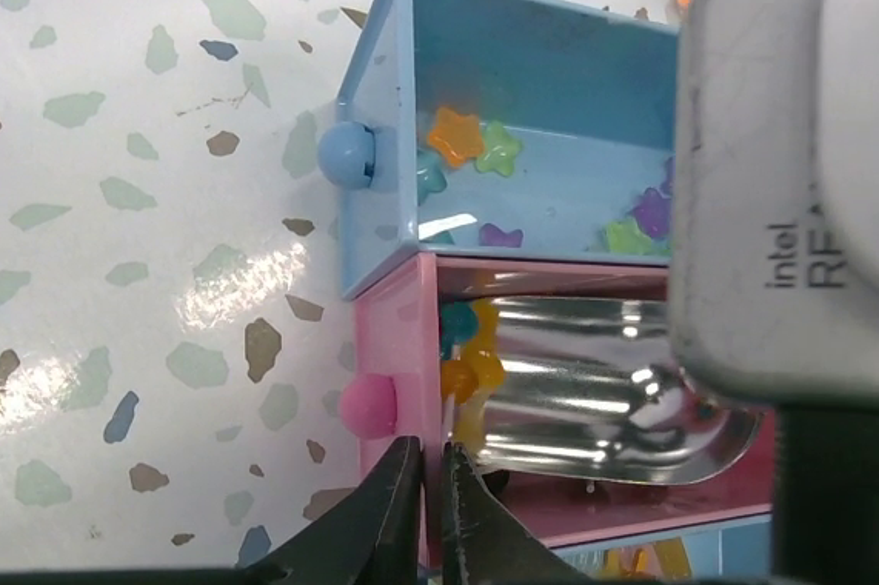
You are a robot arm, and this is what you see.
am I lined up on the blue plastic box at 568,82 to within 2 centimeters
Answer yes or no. no
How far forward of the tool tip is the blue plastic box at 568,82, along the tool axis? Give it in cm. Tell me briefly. Looks like 13 centimeters.
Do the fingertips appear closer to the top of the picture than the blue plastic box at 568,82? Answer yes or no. No.
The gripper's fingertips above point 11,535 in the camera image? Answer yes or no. Yes.
